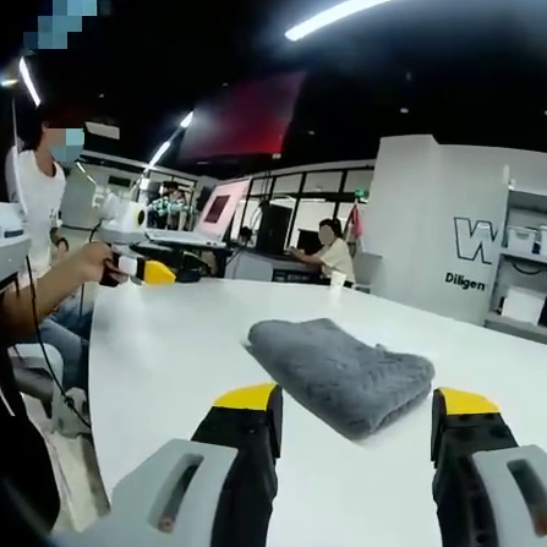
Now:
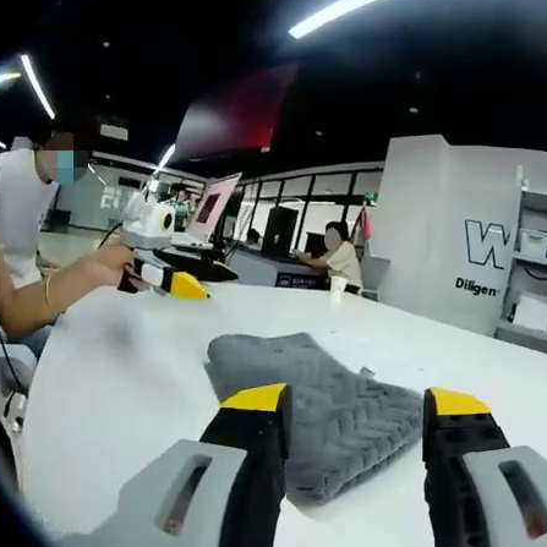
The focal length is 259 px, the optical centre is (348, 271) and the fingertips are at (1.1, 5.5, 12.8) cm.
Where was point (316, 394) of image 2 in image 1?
[347, 360]
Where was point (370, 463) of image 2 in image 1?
[398, 404]
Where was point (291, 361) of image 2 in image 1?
[320, 340]
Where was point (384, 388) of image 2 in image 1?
[398, 356]
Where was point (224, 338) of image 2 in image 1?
[263, 323]
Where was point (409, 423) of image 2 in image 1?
[421, 378]
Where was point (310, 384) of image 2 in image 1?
[340, 354]
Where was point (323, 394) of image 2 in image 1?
[352, 360]
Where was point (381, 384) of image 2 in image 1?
[395, 354]
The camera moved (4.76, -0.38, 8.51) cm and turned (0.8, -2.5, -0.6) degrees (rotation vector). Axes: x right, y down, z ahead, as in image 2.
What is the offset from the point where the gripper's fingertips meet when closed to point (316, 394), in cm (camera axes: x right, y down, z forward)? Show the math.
Same point in image 1: (347, 360)
Lens distortion: too large to triangulate
Depth ≈ 25.8 cm
Right of the camera ≈ -3.5 cm
Down from the camera ≈ 13.4 cm
Offset = (right, down, depth) - fingertips = (-3.5, 13.4, 25.8) - (1.1, 5.5, 12.8) = (-4.6, 7.9, 13.0) cm
Between the fingers? no
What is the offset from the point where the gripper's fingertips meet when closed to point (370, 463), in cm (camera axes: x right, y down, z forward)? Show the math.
Same point in image 1: (398, 404)
Lens distortion: too large to triangulate
Depth ≈ 16.6 cm
Right of the camera ≈ 1.7 cm
Down from the camera ≈ 15.4 cm
Offset = (right, down, depth) - fingertips = (1.7, 15.4, 16.6) - (1.1, 5.5, 12.8) = (0.6, 9.9, 3.8) cm
Between the fingers? no
